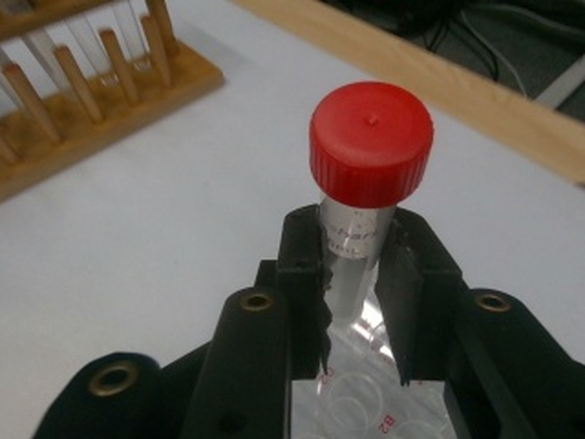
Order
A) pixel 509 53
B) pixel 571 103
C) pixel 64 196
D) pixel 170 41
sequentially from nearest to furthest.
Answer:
pixel 64 196, pixel 170 41, pixel 571 103, pixel 509 53

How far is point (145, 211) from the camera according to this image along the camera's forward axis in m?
0.266

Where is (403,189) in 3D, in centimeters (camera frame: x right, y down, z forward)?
(1.7, -0.5, 5.9)

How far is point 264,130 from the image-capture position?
0.309m

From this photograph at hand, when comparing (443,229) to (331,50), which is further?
(331,50)

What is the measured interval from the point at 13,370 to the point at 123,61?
20.1 centimetres

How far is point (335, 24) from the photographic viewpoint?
0.433m

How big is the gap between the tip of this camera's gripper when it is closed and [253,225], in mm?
151

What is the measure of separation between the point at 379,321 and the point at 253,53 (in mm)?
275

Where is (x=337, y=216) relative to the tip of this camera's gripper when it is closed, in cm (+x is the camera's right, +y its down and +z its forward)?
(-0.6, -0.9, -3.4)

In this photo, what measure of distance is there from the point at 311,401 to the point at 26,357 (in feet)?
0.495

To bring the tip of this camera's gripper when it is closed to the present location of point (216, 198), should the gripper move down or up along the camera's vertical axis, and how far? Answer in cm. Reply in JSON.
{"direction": "up", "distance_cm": 2.3}

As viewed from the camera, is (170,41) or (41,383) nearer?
(41,383)

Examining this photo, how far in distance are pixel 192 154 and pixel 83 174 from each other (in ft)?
0.253

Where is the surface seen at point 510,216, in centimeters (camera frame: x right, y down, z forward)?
(14.4, -0.2, 25.4)

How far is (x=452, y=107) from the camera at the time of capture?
0.349 metres

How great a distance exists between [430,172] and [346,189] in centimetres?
24.1

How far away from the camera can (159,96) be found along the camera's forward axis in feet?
1.021

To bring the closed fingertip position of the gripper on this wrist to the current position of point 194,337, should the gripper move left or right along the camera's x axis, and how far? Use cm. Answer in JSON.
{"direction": "left", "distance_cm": 6.7}

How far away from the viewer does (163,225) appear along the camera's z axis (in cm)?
26.0

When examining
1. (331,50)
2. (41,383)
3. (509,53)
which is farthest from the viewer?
(509,53)

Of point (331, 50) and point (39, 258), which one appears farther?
point (331, 50)

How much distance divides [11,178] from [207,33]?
0.222 m

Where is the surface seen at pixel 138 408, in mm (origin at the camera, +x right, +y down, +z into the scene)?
(-20, 25, 53)

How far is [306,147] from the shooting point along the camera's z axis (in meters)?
0.297

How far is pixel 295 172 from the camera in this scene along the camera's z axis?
11.14 inches

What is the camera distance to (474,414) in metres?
0.065
